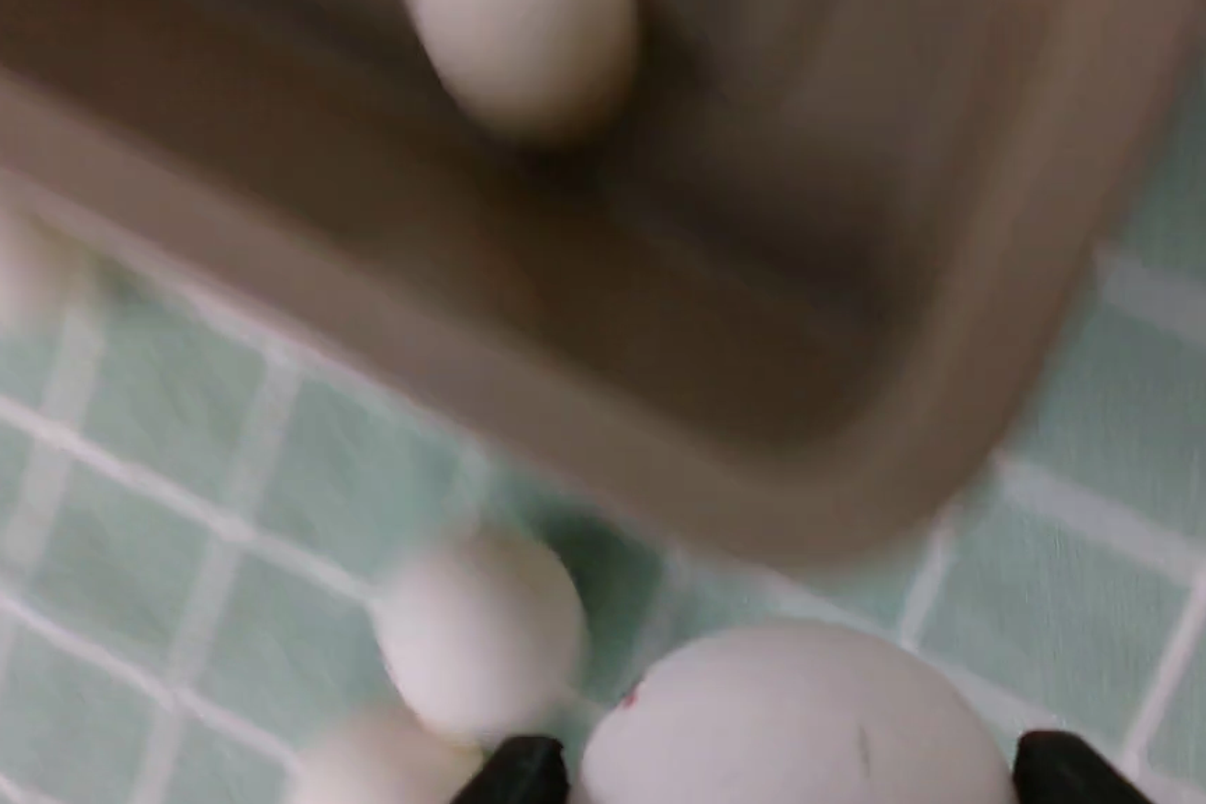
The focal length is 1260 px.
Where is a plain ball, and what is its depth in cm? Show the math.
Position in the image: (528, 38)
Edge pixels: (432, 62), (637, 62)
Size in the image = 637 - 432 = 205 px
Real size: about 3.4 cm
Distance = focal length * real size / size in the image = 1260 * 3.4 / 205 = 20.9 cm
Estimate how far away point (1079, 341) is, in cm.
22.0
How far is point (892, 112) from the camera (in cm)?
21.7
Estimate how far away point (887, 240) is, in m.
0.221
